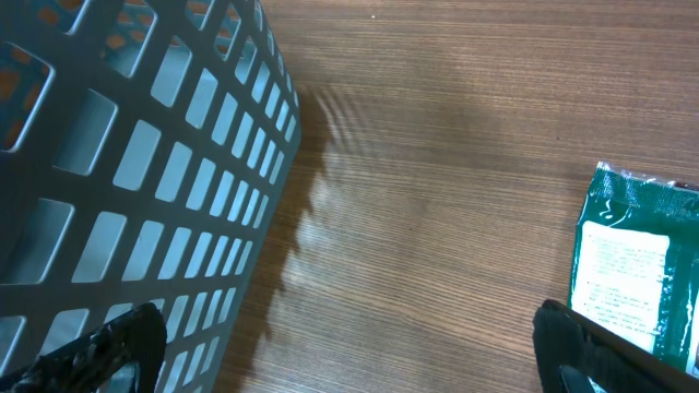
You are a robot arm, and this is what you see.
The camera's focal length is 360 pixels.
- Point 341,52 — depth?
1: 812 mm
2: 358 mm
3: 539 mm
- 2
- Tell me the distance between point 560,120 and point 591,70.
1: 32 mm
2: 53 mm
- 2
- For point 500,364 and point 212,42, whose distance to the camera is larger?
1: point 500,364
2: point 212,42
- 1
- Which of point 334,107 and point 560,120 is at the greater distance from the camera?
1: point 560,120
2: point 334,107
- 2
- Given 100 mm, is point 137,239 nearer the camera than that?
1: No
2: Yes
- 1
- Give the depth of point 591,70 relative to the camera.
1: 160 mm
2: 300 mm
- 2
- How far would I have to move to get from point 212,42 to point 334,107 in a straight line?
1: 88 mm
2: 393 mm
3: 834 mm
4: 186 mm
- 4
